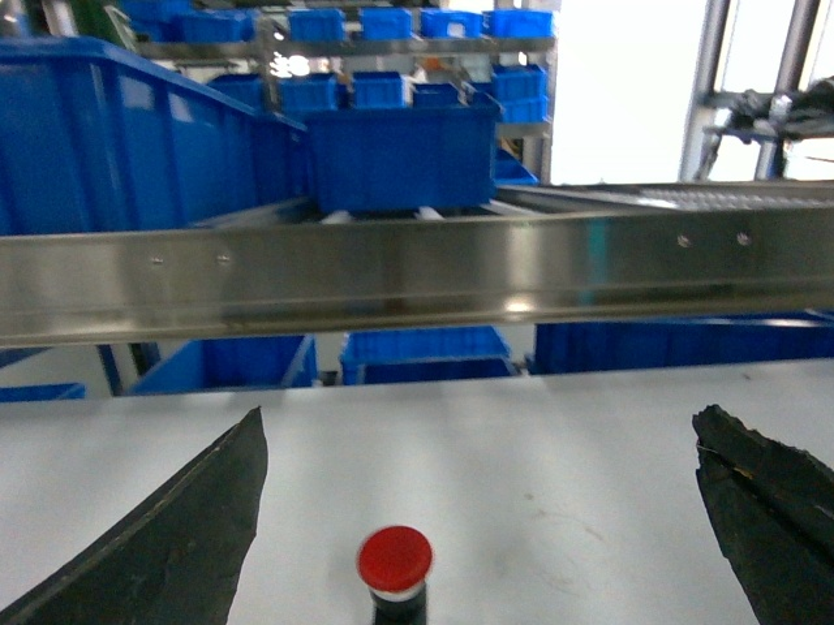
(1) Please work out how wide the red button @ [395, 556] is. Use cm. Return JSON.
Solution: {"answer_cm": 3.7}
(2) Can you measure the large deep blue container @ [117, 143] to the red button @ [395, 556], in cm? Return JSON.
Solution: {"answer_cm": 40.8}
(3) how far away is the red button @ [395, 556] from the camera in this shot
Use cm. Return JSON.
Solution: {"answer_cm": 26.3}
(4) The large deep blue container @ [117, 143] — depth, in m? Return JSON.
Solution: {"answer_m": 0.445}
